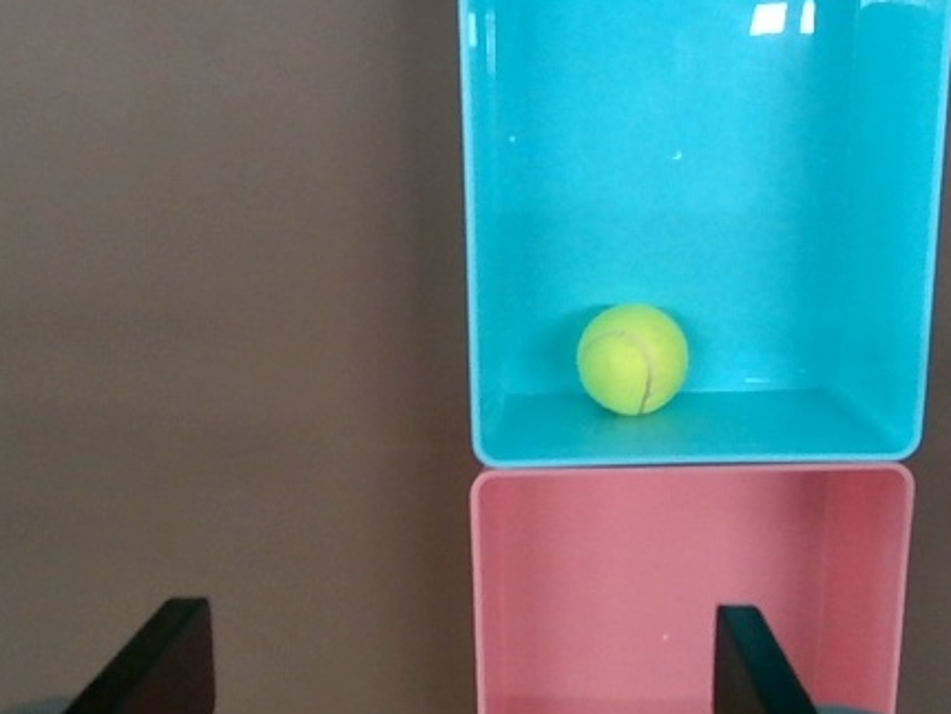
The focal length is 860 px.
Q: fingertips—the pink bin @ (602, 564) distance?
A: 17.2 inches.
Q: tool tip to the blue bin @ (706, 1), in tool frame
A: Right: 4.8 inches, then up: 8.1 inches, then forward: 14.7 inches.
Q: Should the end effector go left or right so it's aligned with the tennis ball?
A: Right.
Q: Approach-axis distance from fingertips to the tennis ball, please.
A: 12.9 inches.
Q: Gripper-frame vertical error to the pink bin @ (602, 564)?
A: Down: 6.3 inches.
